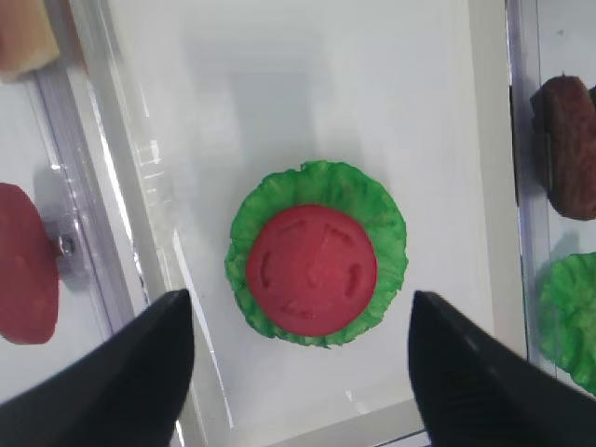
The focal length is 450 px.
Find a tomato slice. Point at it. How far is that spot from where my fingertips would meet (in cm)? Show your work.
Where the fingertips would meet: pixel (302, 308), depth ≈ 12.1 cm
Tomato slice: pixel (311, 267), depth ≈ 28.4 cm
Forward = object depth − fingertip depth = 28.4 − 12.1 = 16.3 cm
Right of the fingertips ≈ 0.7 cm
Down from the fingertips ≈ 1.2 cm
Distance = √(forward² + right² + down²) = √(16.3² + 0.7² + 1.2²) = 16.4 cm
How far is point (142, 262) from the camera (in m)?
0.28
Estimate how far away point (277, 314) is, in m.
0.28
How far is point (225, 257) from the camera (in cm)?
29.5
